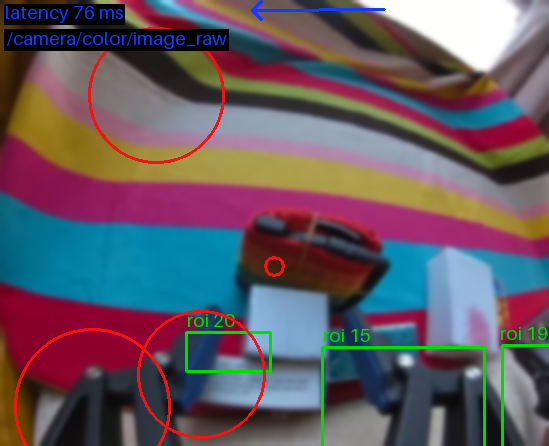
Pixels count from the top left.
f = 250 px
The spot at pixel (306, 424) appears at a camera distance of 4.3 inches.
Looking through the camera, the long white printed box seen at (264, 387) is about 3.7 inches away.
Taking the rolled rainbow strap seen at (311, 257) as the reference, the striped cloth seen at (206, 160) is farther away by 3.6 inches.
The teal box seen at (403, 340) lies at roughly 4.9 inches from the camera.
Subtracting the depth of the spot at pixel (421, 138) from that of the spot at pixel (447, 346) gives -8.0 inches.
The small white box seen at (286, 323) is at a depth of 4.2 inches.
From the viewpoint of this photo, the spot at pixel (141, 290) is 5.5 inches away.
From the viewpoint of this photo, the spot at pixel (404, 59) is 15.7 inches away.
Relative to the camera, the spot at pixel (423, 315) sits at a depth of 6.5 inches.
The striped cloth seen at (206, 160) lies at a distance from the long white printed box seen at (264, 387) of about 7.1 inches.
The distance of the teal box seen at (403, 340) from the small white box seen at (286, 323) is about 3.1 inches.
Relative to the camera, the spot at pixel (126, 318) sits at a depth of 5.0 inches.
